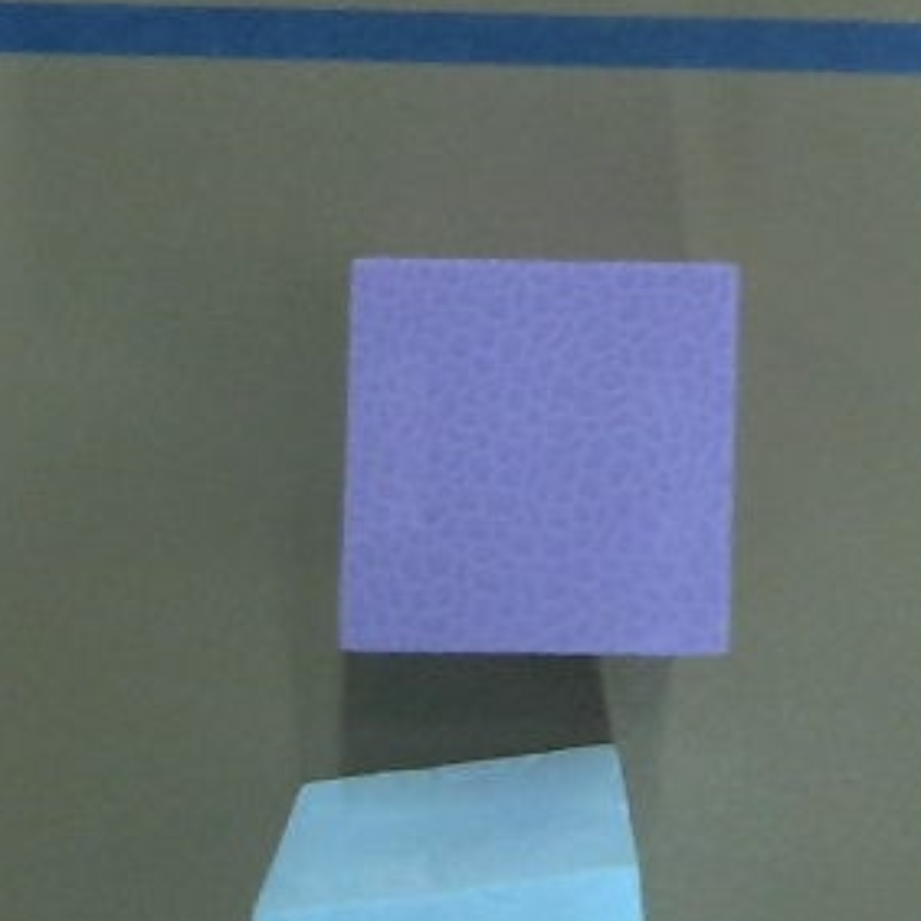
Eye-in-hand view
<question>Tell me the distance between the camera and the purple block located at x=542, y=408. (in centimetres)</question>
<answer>I'd say 23.5 cm.</answer>
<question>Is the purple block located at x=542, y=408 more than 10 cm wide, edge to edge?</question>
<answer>No</answer>
